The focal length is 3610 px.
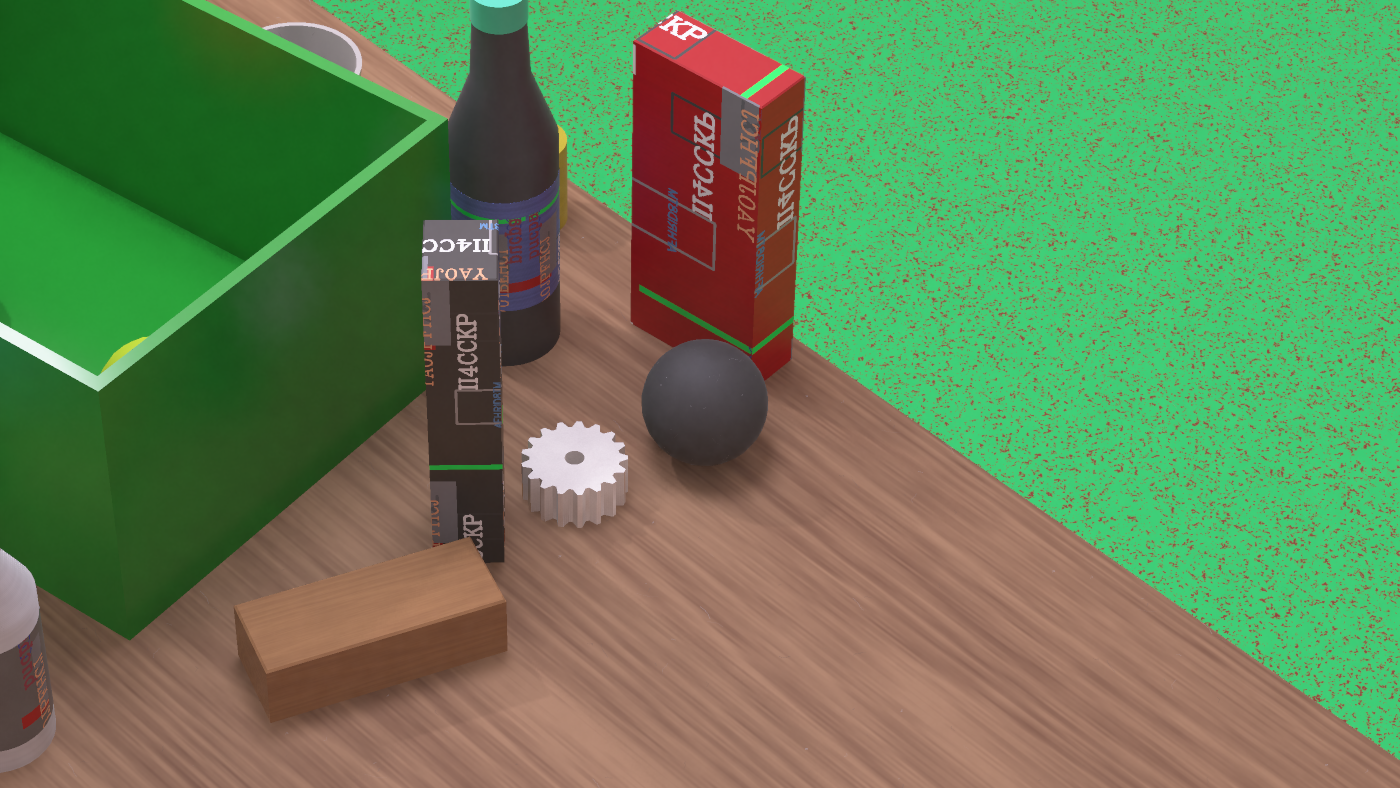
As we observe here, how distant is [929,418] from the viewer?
3.09 m

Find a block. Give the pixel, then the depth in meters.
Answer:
(370, 629), 1.767 meters

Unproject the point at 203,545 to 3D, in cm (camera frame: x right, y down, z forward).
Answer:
(-25.2, 7.7, 183.0)

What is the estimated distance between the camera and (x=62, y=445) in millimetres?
1743

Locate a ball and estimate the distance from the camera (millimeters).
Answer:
[704, 402], 1865 millimeters

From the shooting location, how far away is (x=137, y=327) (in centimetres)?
197.9

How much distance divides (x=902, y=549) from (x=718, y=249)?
0.19m

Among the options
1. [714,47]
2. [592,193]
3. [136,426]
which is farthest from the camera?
[592,193]

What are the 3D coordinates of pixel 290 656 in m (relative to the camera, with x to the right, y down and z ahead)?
(-0.199, 0.128, 1.753)

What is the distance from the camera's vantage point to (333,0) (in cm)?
351.6

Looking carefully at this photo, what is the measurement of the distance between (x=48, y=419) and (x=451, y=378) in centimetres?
19.5

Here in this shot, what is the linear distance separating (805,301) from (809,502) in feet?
4.32

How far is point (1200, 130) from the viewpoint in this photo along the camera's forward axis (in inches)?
133.59

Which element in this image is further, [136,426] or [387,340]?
[387,340]

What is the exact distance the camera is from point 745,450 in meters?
1.89

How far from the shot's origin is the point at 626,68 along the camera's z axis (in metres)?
3.44

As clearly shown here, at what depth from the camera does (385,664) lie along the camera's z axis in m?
1.78

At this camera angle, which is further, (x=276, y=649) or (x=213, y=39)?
(x=213, y=39)

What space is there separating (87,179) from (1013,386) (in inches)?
48.44
